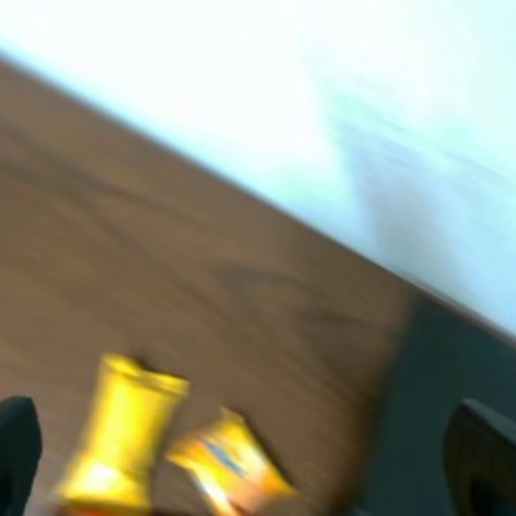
In the photo, does the small yellow packet at (221, 453) appear to the left of the hand? Format: JSON
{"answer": true}
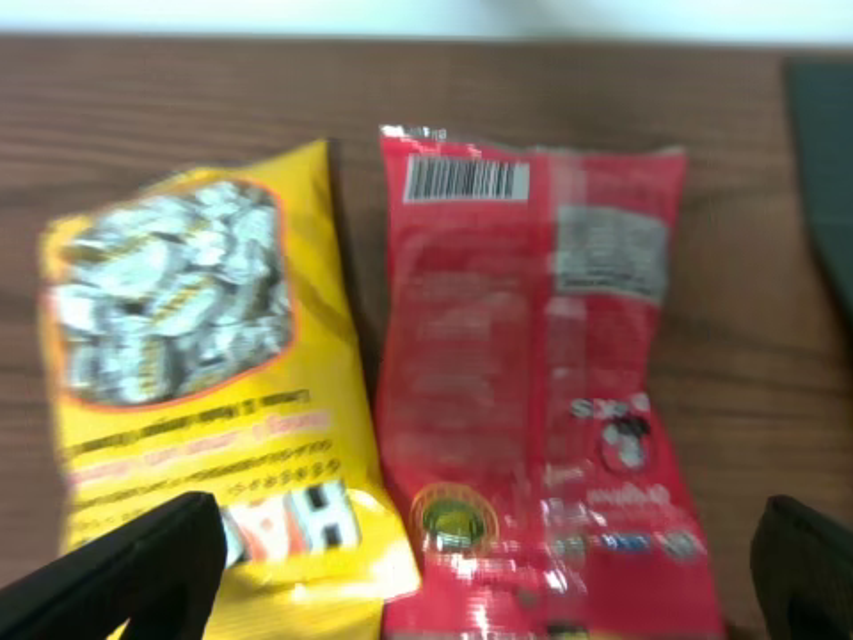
In the photo, does the big yellow bag at (201, 338) appear to the left of the hand? Format: JSON
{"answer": true}
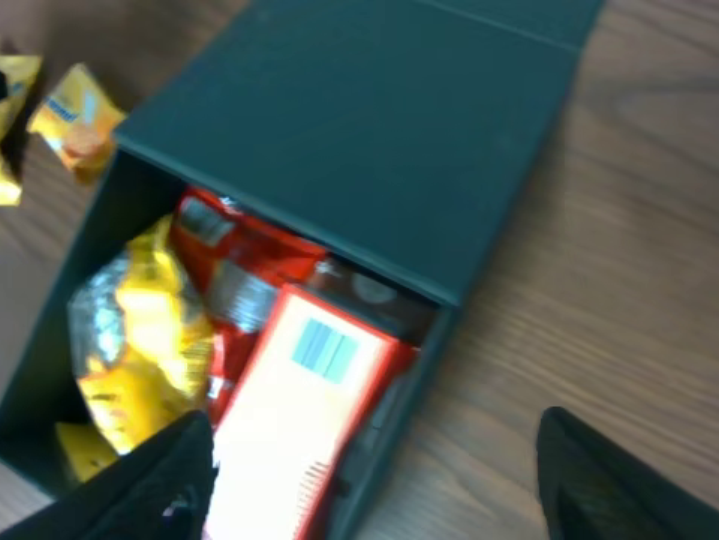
In the photo, does the yellow packet at (75, 120) appear to the left of the hand? Format: JSON
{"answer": true}
